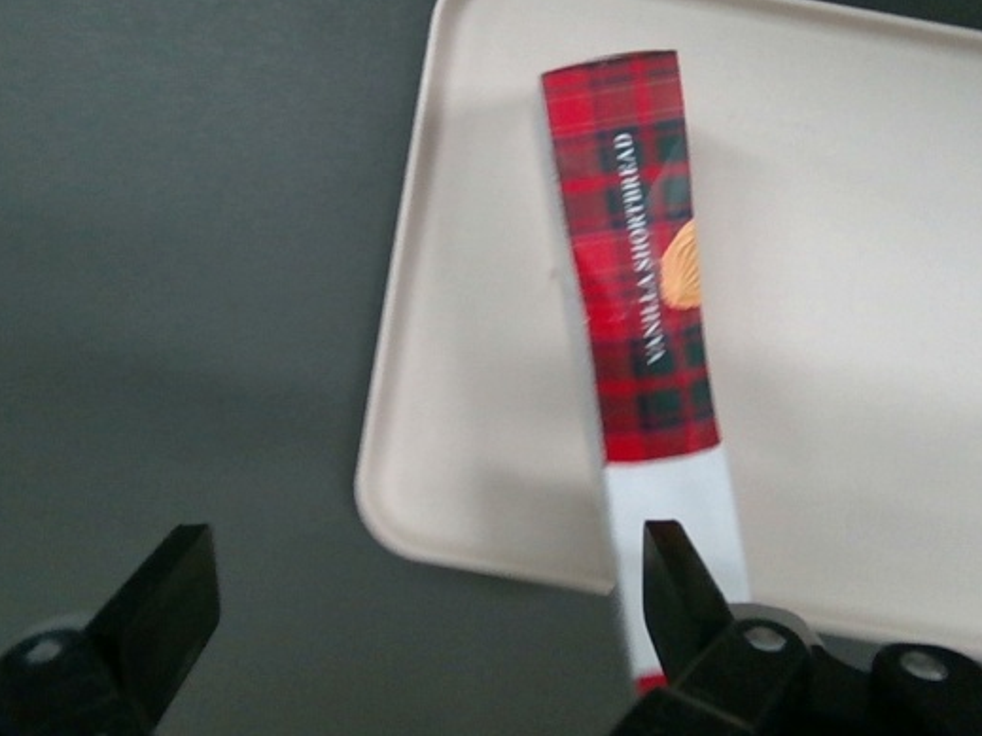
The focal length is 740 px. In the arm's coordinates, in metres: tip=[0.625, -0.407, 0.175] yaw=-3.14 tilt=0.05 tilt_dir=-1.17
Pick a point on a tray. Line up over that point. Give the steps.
Tray: at (892, 301)
Spot straight below the gripper: (456, 366)
Error right in the image ≈ 0.189 m
Error up in the image ≈ 0.028 m
Image right, in the arm's axes = (cos(yaw), sin(yaw)) = (cos(-3.14), sin(-3.14)) = (-1.000, -0.002)
Image up, in the arm's axes = (-sin(yaw), cos(yaw)) = (0.002, -1.000)
Move = error right × image right + error up × image up = 0.189 × (-1.000, -0.002) + 0.028 × (0.002, -1.000) = (-0.189, -0.028) m
Goal = tip + move = (0.625, -0.407) + (-0.189, -0.028) = (0.436, -0.435) m
Length of the move = √((-0.189)² + (-0.028)²) = 0.191 m
Lined up to begin with (within 0.02 m)? 0.191 ≥ 0.02, so no
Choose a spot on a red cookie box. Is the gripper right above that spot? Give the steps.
Red cookie box: at (634, 282)
Spot straight below the gripper: (456, 366)
Error right in the image ≈ 0.067 m
Error up in the image ≈ 0.043 m
Image right, in the arm's axes = (cos(yaw), sin(yaw)) = (cos(-3.14), sin(-3.14)) = (-1.000, -0.002)
Image up, in the arm's axes = (-sin(yaw), cos(yaw)) = (0.002, -1.000)
Move = error right × image right + error up × image up = 0.067 × (-1.000, -0.002) + 0.043 × (0.002, -1.000) = (-0.067, -0.043) m
Goal = tip + move = (0.625, -0.407) + (-0.067, -0.043) = (0.558, -0.450) m
Length of the move = √((-0.067)² + (-0.043)²) = 0.080 m
Lined up (within 0.02 m)? 0.080 ≥ 0.02, so no
